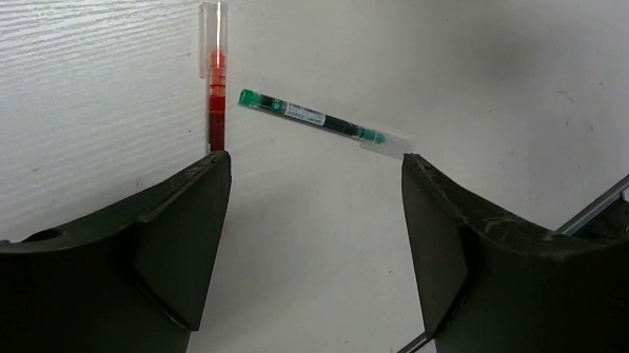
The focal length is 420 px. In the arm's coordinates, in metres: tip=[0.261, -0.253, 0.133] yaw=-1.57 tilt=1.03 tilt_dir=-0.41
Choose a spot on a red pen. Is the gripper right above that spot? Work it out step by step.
Red pen: at (216, 101)
Going straight down, the gripper lands at: (217, 146)
Offset right in the picture ≈ -0.001 m
Offset up in the picture ≈ 0.026 m
Picture right, in the arm's axes = (cos(yaw), sin(yaw)) = (cos(-1.57), sin(-1.57)) = (0.001, -1.000)
Picture up, in the arm's axes = (-sin(yaw), cos(yaw)) = (1.000, 0.001)
Move = offset right · picture right + offset up · picture up = -0.001 · (0.001, -1.000) + 0.026 · (1.000, 0.001) = (0.026, 0.001) m
Goal = tip + move = (0.261, -0.253) + (0.026, 0.001) = (0.287, -0.252) m
Length of the move = √(0.026² + 0.001²) = 0.026 m
Lined up (within 0.02 m)? 0.026 ≥ 0.02, so no
